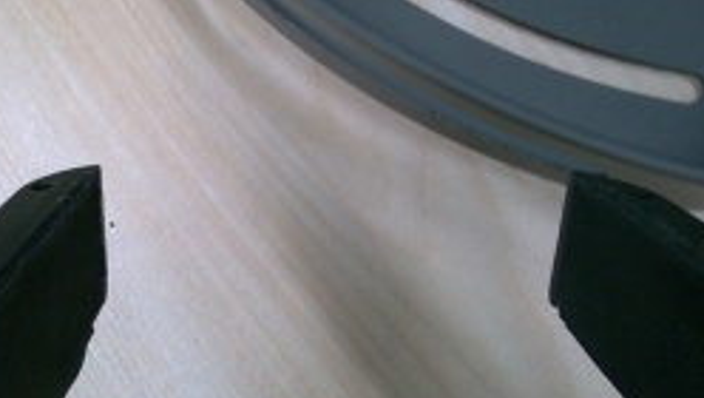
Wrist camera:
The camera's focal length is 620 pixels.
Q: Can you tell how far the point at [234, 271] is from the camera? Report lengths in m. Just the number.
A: 0.158
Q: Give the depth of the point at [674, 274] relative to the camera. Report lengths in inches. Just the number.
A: 2.9
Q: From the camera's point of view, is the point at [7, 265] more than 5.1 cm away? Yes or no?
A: Yes
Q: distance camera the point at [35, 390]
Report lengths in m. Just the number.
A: 0.071
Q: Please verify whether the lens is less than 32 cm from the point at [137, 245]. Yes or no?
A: Yes
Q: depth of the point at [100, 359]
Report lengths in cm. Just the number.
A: 15.6
